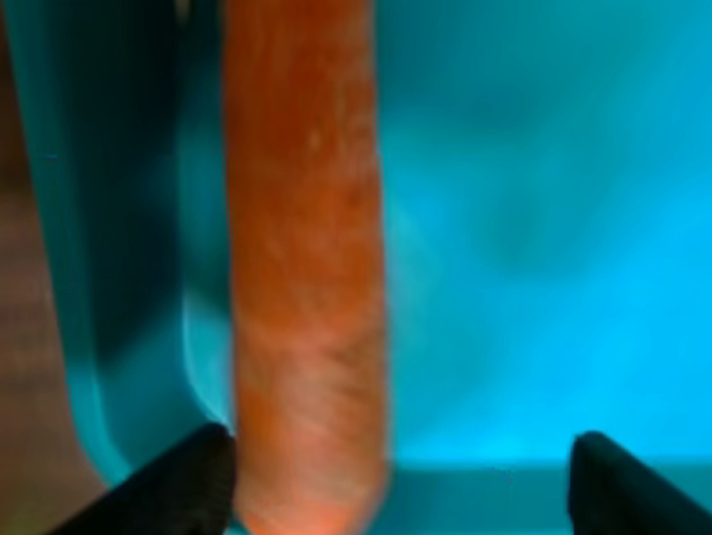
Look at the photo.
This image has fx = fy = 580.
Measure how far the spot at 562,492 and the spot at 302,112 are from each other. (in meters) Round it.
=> It comes to 0.12 meters.
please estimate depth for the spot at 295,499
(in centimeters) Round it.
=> I'd estimate 10 centimeters.
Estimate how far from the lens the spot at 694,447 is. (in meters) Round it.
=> Somewhere near 0.14 meters.
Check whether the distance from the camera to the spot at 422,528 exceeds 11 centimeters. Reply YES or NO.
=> YES
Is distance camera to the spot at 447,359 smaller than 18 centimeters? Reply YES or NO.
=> YES
